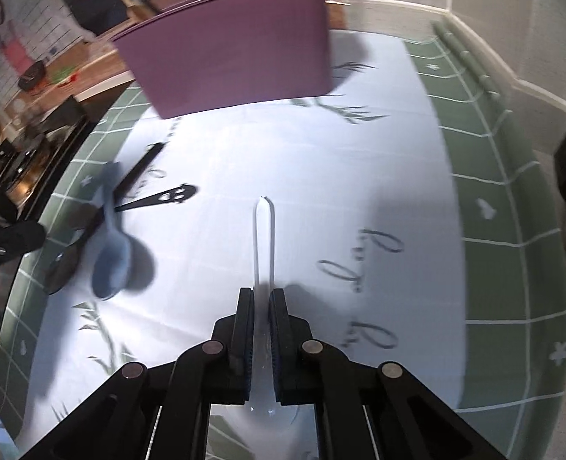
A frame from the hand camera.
[INFO] range to the point at 434,139: 164 mm
[INFO] the point at 197,291 to the point at 377,433 dist: 116 mm
[INFO] the point at 110,335 → the point at 360,244 length: 165 mm
[INFO] camera-to-point at 360,244 distance: 138 mm
[INFO] 3D dist the point at 434,139 to the point at 385,150: 46 mm
